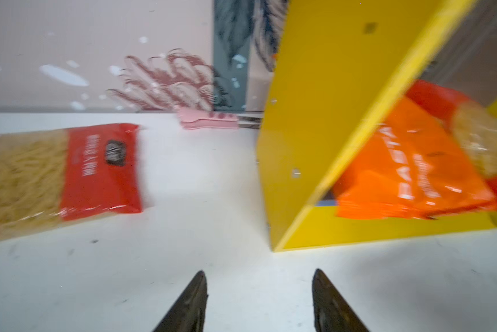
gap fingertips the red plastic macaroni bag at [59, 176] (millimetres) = 317
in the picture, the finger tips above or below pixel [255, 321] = above
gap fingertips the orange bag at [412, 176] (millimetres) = 175
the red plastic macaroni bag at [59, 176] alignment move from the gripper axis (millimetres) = 265 to the left; 40 down
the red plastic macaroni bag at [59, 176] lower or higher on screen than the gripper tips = higher
